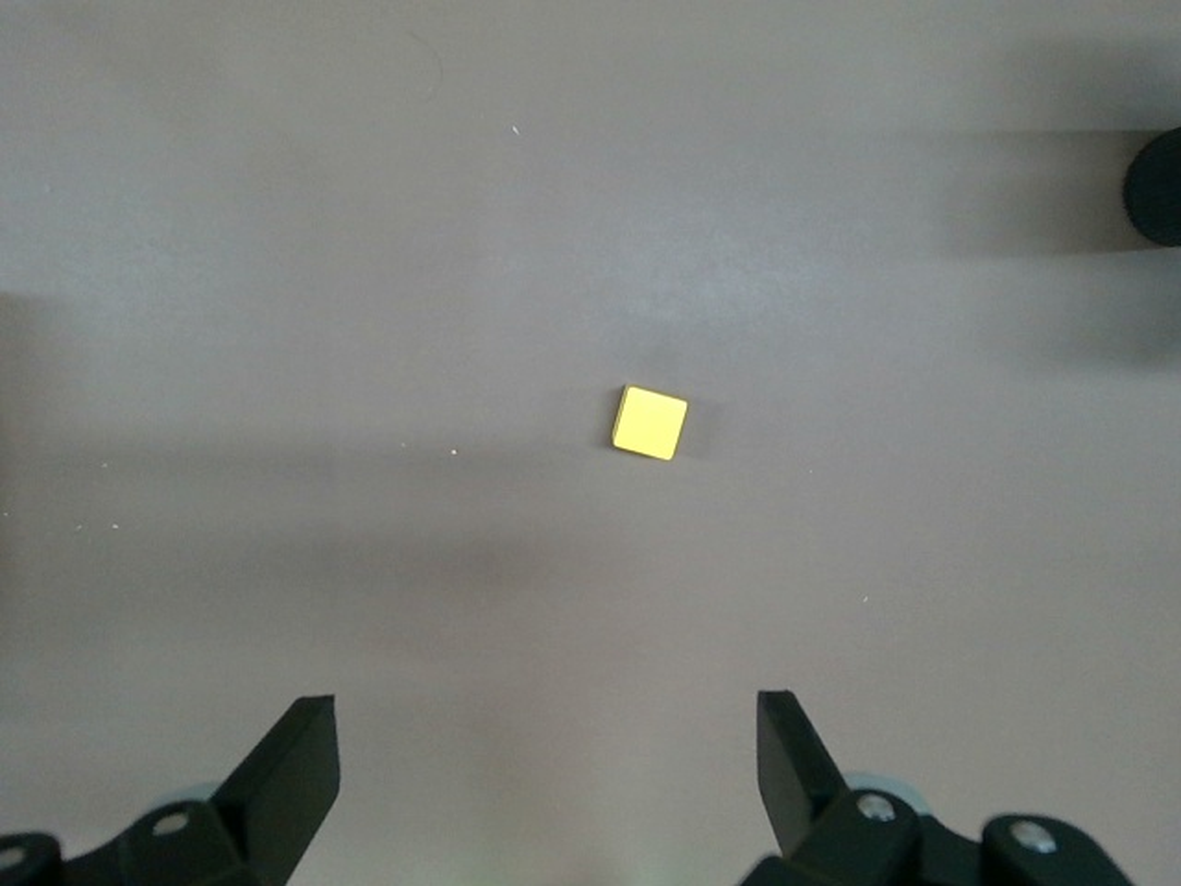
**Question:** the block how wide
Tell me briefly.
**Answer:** Around 5.8 cm, I'd say.

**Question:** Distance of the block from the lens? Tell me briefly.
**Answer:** I'd estimate 59.1 cm.

